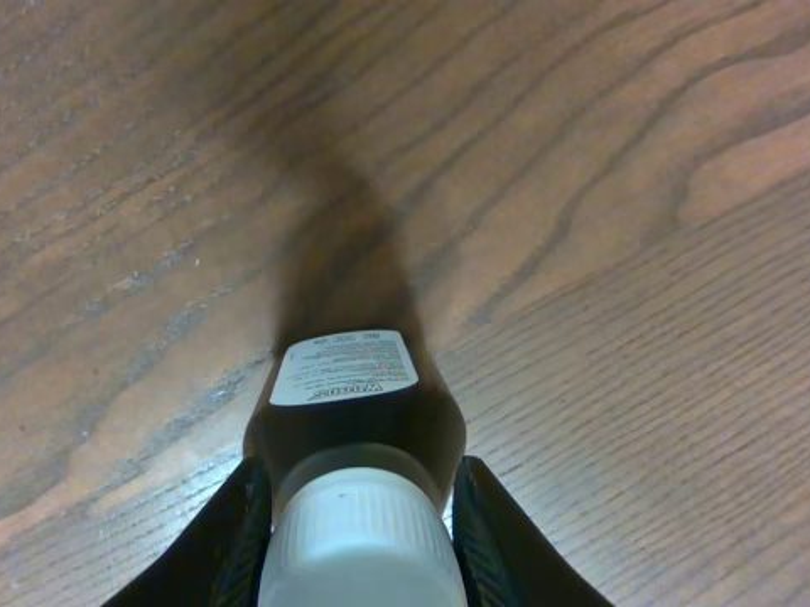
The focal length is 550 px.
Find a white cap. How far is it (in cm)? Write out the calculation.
Location: (360, 547)
Endpoints: (272, 537), (448, 537)
Apparent size = 448 − 272 = 176 px
Actual size ≈ 2.5 cm
Distance from the camera = focal length × actual size / apparent size = 550 × 2.5 / 176 = 7.8 cm
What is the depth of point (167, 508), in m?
0.19
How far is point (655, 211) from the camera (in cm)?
17.8
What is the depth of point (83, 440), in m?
0.18
